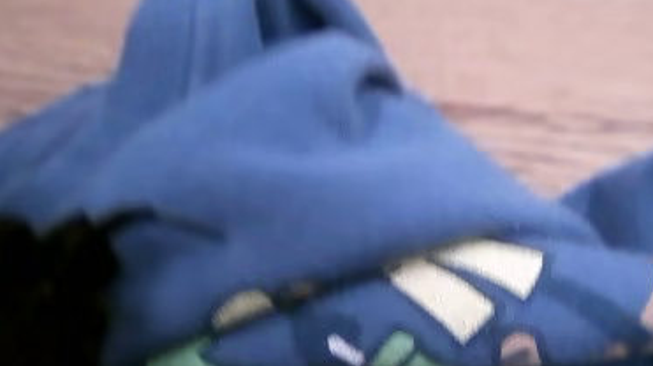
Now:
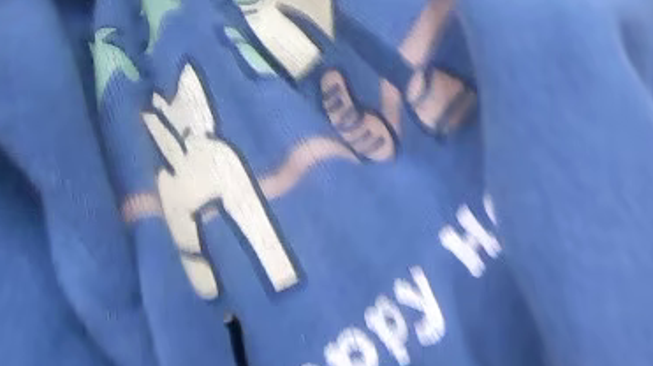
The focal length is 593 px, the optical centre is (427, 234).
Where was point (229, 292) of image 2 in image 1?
out of view
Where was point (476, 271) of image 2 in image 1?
out of view
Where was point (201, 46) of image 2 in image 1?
out of view
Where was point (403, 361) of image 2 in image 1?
out of view
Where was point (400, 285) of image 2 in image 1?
out of view
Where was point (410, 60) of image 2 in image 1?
out of view
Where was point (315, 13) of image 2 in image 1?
out of view
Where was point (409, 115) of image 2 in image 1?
out of view
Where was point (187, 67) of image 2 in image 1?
out of view
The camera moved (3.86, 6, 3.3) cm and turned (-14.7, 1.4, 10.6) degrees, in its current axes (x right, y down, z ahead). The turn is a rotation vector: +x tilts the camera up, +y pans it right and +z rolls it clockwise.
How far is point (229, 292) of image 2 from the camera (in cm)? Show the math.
Match in image 1: out of view, so can't triangulate
Depth ~ 11.2 cm
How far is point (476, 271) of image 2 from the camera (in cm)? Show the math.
Match in image 1: out of view, so can't triangulate
Depth ~ 10.9 cm
